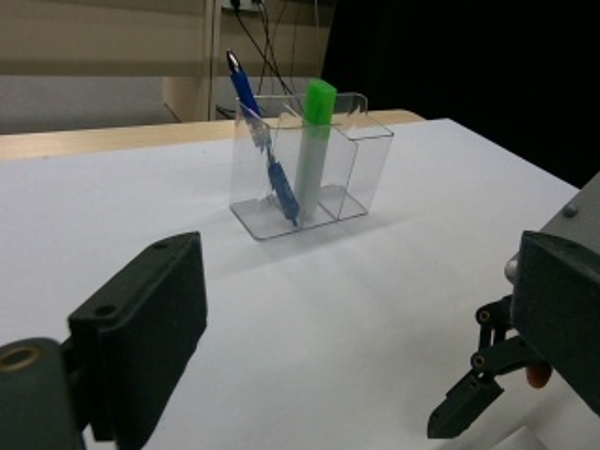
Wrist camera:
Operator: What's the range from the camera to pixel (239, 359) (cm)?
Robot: 24.9
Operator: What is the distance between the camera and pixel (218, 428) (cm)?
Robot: 21.3
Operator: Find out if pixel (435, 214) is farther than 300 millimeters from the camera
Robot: yes
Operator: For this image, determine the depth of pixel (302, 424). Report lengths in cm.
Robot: 22.0
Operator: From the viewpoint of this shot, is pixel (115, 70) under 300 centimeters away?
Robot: yes
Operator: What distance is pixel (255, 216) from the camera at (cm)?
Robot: 33.3
